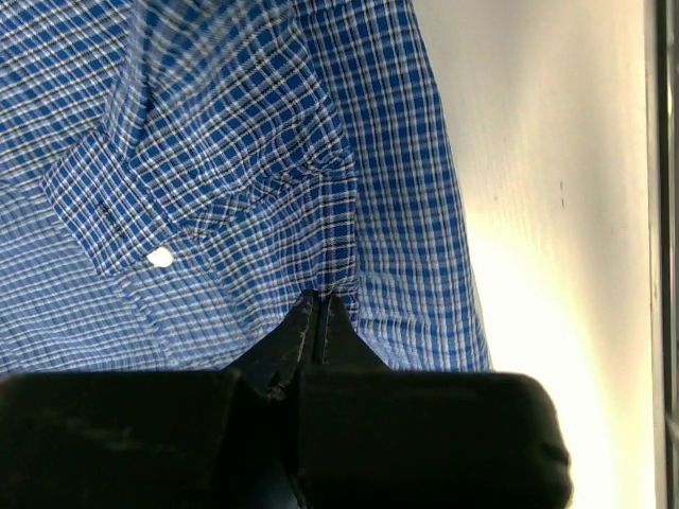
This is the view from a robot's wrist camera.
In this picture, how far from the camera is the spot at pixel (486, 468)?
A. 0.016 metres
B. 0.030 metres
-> B
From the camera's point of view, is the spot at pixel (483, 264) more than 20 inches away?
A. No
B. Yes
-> A
